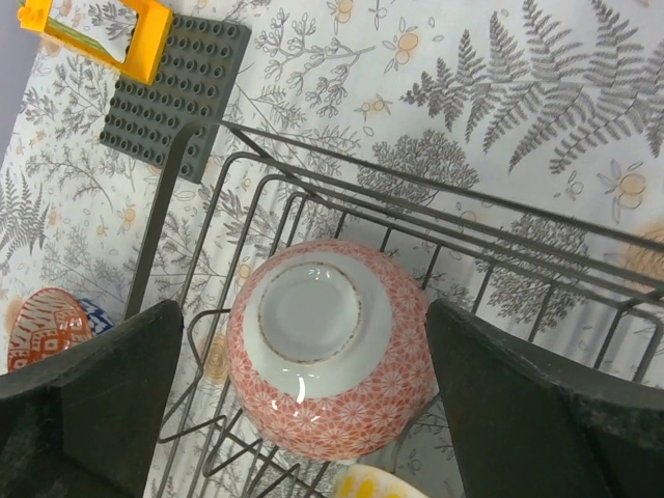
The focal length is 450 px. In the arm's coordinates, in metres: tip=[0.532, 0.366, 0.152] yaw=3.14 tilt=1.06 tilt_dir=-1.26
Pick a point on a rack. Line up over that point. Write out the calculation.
Rack: pixel (620, 300)
Spot straight below the gripper: (358, 307)
Offset right in the image ~ 0.103 m
Offset up in the image ~ 0.001 m
Image right, in the arm's axes = (cos(yaw), sin(yaw)) = (cos(3.14), sin(3.14)) = (-1.000, 0.002)
Image up, in the arm's axes = (-sin(yaw), cos(yaw)) = (-0.002, -1.000)
Move = offset right * image right + offset up * image up = 0.103 * (-1.000, 0.002) + 0.001 * (-0.002, -1.000) = (-0.103, -0.001) m
New position = tip + move = (0.532, 0.366) + (-0.103, -0.001) = (0.429, 0.365) m
Distance to move = sqrt((-0.103)**2 + (-0.001)**2) = 0.103 m
Lined up to begin with (within 0.02 m)? 0.103 >= 0.02, so no
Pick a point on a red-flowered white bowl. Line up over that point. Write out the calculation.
Red-flowered white bowl: pixel (330, 368)
Spot straight below the gripper: (358, 307)
Offset right in the image ~ -0.011 m
Offset up in the image ~ -0.026 m
Image right, in the arm's axes = (cos(yaw), sin(yaw)) = (cos(3.14), sin(3.14)) = (-1.000, 0.002)
Image up, in the arm's axes = (-sin(yaw), cos(yaw)) = (-0.002, -1.000)
Move = offset right * image right + offset up * image up = -0.011 * (-1.000, 0.002) + (-0.026) * (-0.002, -1.000) = (0.011, 0.026) m
New position = tip + move = (0.532, 0.366) + (0.011, 0.026) = (0.543, 0.392) m
Distance to move = sqrt(0.011**2 + 0.026**2) = 0.028 m
Lined up to begin with (within 0.02 m)? 0.028 >= 0.02, so no
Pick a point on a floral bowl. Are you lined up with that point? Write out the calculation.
Floral bowl: pixel (53, 327)
Spot straight below the gripper: (358, 307)
Offset right in the image ~ -0.323 m
Offset up in the image ~ -0.022 m
Image right, in the arm's axes = (cos(yaw), sin(yaw)) = (cos(3.14), sin(3.14)) = (-1.000, 0.002)
Image up, in the arm's axes = (-sin(yaw), cos(yaw)) = (-0.002, -1.000)
Move = offset right * image right + offset up * image up = -0.323 * (-1.000, 0.002) + (-0.022) * (-0.002, -1.000) = (0.323, 0.021) m
New position = tip + move = (0.532, 0.366) + (0.323, 0.021) = (0.855, 0.387) m
Distance to move = sqrt(0.323**2 + 0.021**2) = 0.324 m
Lined up (within 0.02 m)? 0.324 >= 0.02, so no
